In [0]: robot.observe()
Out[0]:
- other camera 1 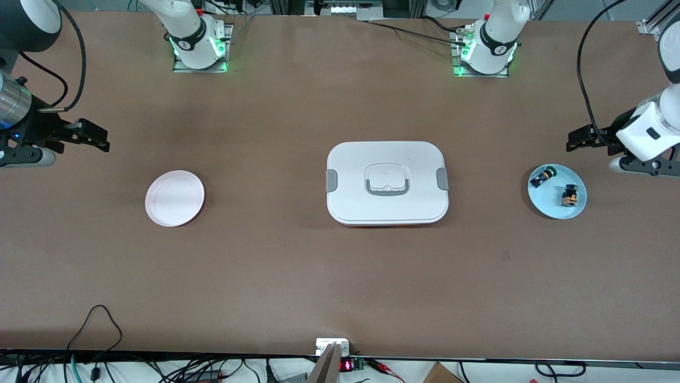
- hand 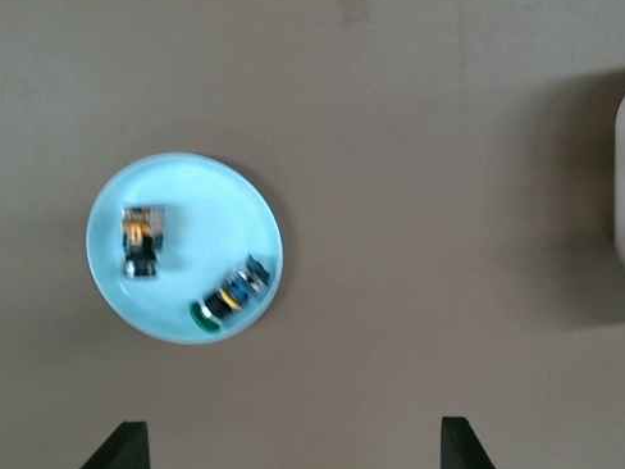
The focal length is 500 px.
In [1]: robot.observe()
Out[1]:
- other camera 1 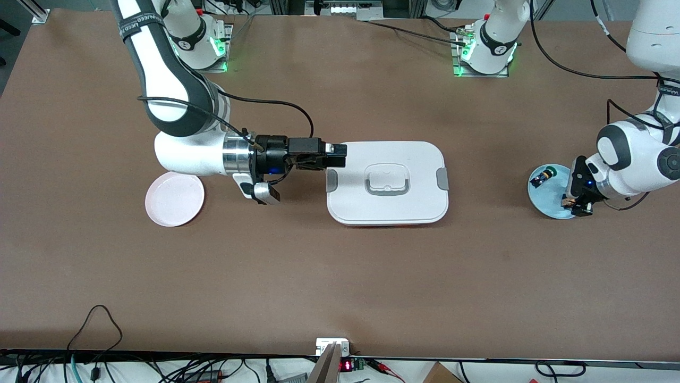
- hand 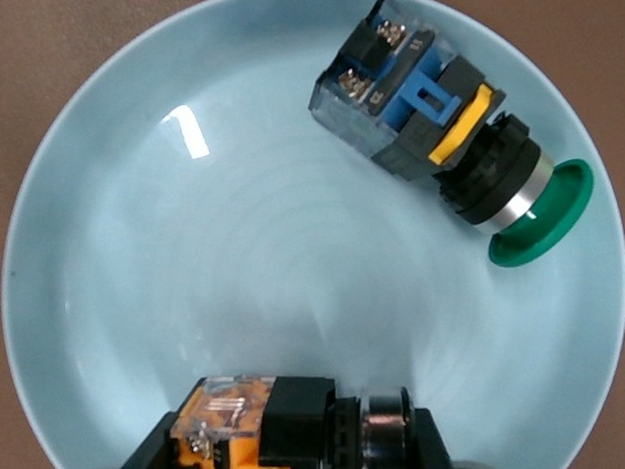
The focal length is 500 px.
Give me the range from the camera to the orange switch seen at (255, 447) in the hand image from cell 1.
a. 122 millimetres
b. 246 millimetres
a. 122 millimetres
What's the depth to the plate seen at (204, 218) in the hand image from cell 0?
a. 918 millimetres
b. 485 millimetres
b. 485 millimetres
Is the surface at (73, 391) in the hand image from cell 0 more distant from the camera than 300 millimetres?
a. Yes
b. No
a. Yes
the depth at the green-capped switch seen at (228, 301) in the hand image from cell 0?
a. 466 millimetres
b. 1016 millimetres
a. 466 millimetres
